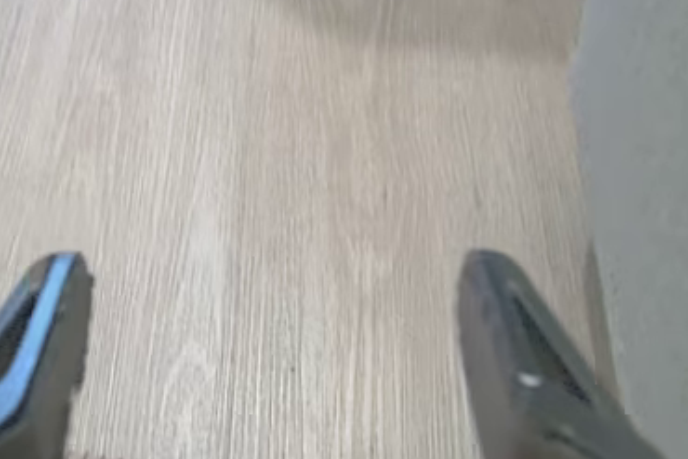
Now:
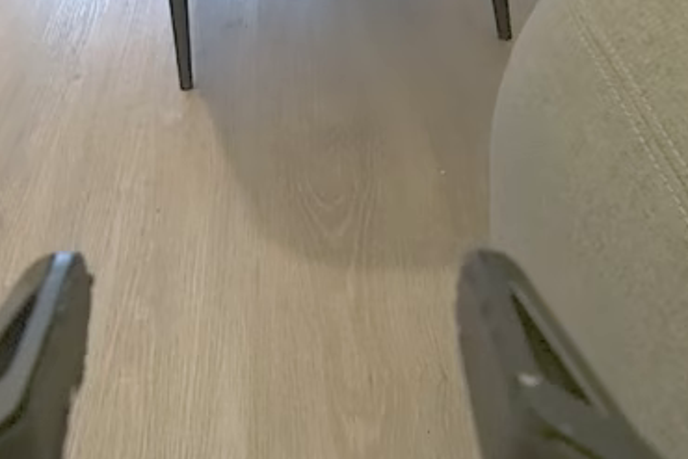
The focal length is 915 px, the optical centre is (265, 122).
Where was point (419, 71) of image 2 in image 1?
out of view
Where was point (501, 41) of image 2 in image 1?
out of view
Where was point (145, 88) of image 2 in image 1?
out of view
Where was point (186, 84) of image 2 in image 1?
out of view
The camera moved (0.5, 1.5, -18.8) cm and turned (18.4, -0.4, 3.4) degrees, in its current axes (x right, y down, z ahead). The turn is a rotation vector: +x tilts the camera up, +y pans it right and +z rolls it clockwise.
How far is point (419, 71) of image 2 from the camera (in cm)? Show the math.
Same point in image 1: out of view, so can't triangulate
Depth ~ 104.8 cm
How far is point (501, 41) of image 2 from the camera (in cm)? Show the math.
Same point in image 1: out of view, so can't triangulate
Depth ~ 106.9 cm
